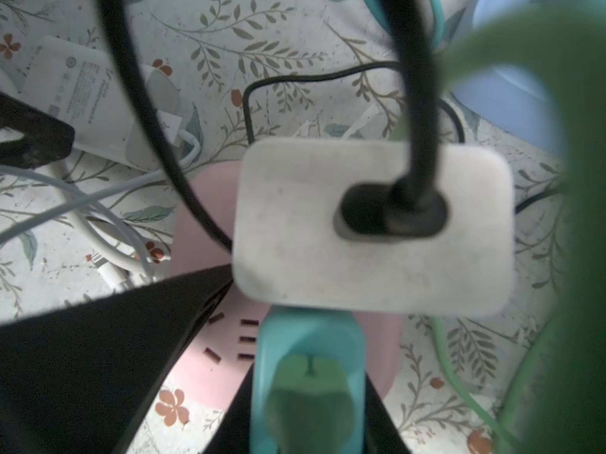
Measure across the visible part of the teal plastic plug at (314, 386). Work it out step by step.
Real span ≈ 2.7 cm
Edge pixels: (252, 385), (365, 388)
Span in pixels = √((365 - 252)² + (388 - 385)²) = 113 px
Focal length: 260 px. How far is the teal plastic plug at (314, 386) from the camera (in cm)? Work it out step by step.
Distance from the camera = focal length × real span / span in pixels = 260 × 2.7 / 113 = 6.2 cm
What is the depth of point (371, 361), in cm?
10.3
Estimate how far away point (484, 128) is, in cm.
13.7
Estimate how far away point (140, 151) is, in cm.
13.1
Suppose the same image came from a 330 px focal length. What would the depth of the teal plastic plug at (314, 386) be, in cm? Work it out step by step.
Distance from the camera = focal length × real span / span in pixels = 330 × 2.7 / 113 = 7.9 cm
